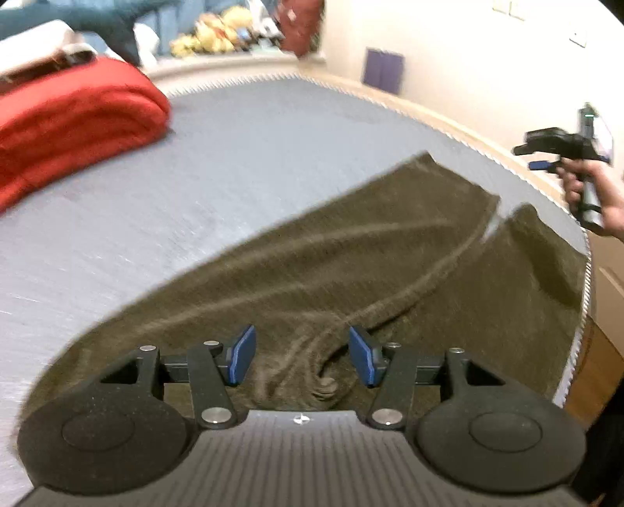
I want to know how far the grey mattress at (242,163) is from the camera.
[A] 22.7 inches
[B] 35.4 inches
A

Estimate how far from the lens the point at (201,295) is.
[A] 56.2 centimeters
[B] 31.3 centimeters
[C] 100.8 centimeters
B

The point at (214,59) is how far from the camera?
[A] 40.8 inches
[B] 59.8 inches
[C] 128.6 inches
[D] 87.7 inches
A

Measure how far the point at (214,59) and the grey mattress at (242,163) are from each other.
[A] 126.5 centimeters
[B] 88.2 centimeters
B

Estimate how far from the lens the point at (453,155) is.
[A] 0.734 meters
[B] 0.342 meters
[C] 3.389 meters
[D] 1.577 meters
A

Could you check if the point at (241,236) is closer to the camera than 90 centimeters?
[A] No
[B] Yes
B

